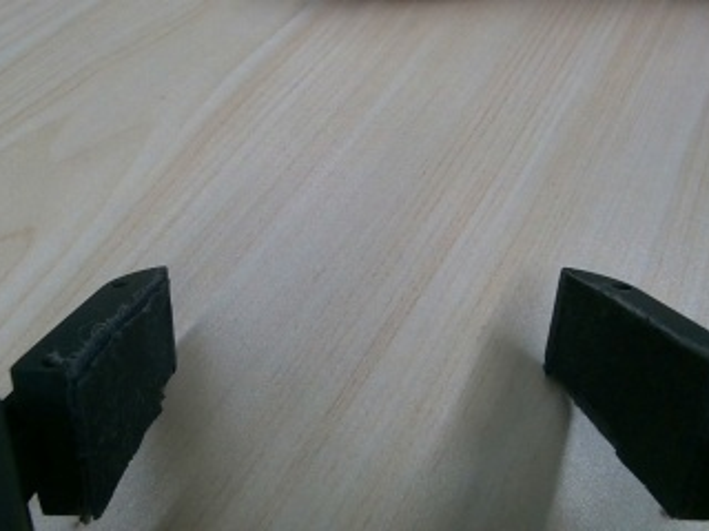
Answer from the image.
From the lens, point (324, 69) is about 146 mm away.
The range from the camera to point (289, 85) is 142 mm.
The camera's distance to point (508, 63) is greater than its distance to point (521, 271) by 35 mm.
